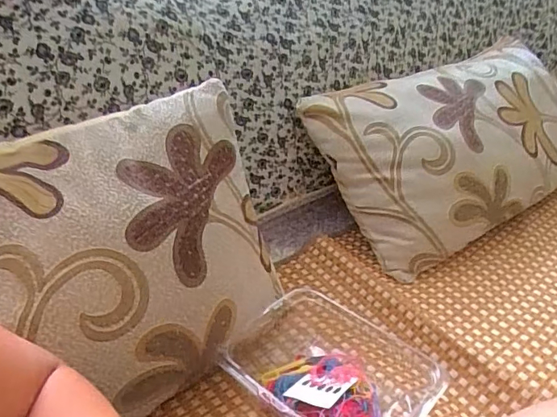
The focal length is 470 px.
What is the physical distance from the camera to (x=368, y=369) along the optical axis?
22.88 inches

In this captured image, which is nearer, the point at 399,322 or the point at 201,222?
the point at 201,222

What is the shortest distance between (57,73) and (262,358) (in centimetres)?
43.6

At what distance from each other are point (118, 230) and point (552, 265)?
67.0 cm

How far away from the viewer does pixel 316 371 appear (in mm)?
557

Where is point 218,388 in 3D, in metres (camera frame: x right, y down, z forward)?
(-0.072, 0.218, 0.570)

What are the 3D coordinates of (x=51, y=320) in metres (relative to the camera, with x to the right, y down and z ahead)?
(-0.206, 0.103, 0.438)

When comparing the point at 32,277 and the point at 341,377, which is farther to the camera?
the point at 341,377

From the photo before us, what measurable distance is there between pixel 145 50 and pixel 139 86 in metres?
0.052

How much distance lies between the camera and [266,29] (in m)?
0.766

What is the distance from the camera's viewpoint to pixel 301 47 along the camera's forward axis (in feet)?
2.572

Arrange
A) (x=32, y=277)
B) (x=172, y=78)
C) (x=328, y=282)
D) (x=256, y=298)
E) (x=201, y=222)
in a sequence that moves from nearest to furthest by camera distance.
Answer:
1. (x=32, y=277)
2. (x=201, y=222)
3. (x=256, y=298)
4. (x=172, y=78)
5. (x=328, y=282)

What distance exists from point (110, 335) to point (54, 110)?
289mm

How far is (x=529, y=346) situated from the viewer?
607 millimetres

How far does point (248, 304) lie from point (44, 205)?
252 mm

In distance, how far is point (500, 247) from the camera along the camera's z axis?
0.788 meters

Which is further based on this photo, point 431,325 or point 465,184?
point 465,184

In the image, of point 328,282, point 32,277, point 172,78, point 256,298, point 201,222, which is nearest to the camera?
point 32,277

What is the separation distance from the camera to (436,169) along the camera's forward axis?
745 millimetres

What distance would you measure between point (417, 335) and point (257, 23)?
54.2 centimetres

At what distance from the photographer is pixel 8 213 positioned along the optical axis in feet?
1.510

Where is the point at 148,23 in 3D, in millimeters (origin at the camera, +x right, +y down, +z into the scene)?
(-176, -251, 645)

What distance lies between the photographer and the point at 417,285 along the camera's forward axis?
28.14 inches
